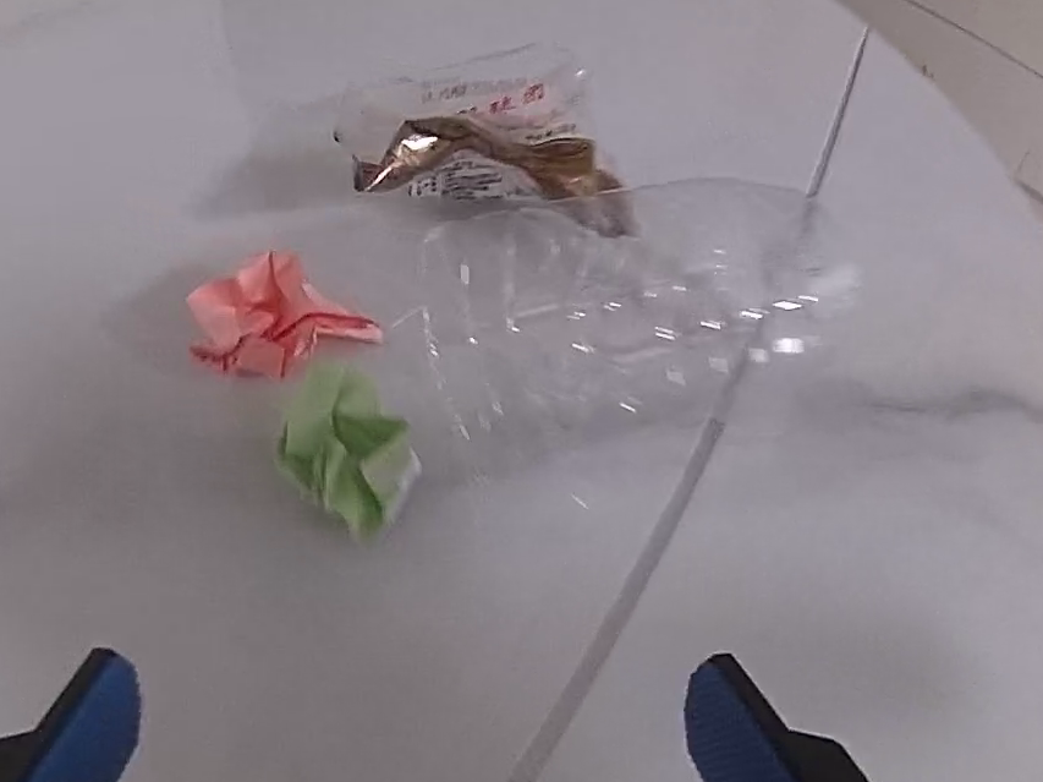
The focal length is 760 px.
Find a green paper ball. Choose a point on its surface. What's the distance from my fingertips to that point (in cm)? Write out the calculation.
Where the fingertips would meet: pixel (407, 669), depth ~ 13.1 cm
Green paper ball: pixel (346, 459), depth ~ 19.5 cm
Ahead = object depth - fingertip depth = 19.5 - 13.1 = 6.4 cm
Right of the fingertips ~ -1.6 cm
Down from the fingertips ~ -3.8 cm
Distance = sqrt(ahead**2 + right**2 + down**2) = sqrt(6.4**2 + (-1.6)**2 + (-3.8)**2) = 7.6 cm
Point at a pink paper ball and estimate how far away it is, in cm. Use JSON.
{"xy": [269, 312], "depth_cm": 22.4}
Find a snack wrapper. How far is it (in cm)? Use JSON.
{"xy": [486, 145], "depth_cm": 23.4}
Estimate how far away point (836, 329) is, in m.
0.238
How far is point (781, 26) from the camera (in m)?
0.344
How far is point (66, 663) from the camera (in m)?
0.193
